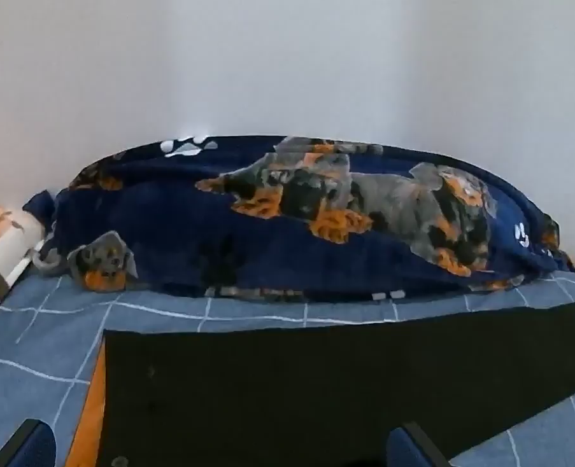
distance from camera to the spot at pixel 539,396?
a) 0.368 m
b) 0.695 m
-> a
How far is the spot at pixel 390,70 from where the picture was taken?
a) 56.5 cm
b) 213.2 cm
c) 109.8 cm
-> a
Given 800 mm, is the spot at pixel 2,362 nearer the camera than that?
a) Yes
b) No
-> a
